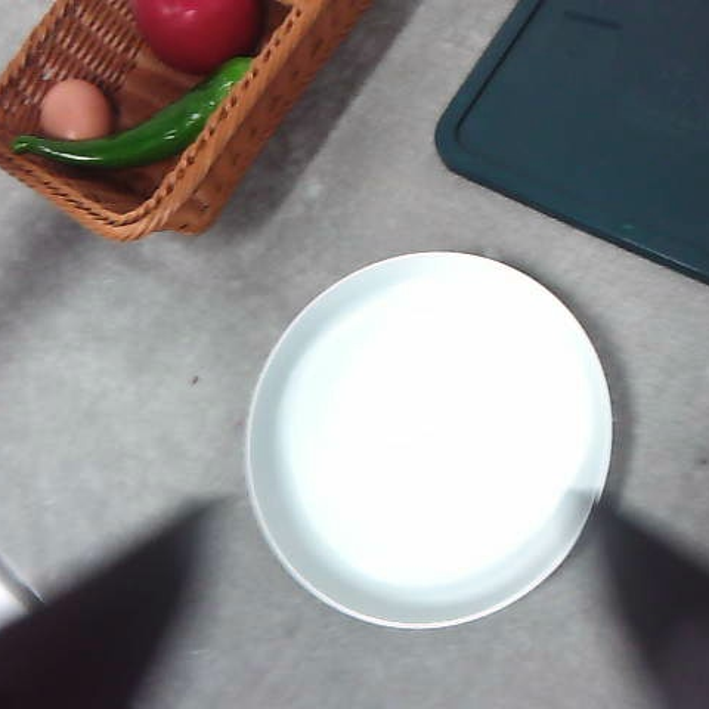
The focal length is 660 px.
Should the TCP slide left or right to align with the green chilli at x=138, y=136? left
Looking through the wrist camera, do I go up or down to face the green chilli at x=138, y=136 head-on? up
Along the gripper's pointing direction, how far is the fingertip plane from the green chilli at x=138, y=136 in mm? 337 mm
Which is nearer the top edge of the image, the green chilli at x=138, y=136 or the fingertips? the green chilli at x=138, y=136
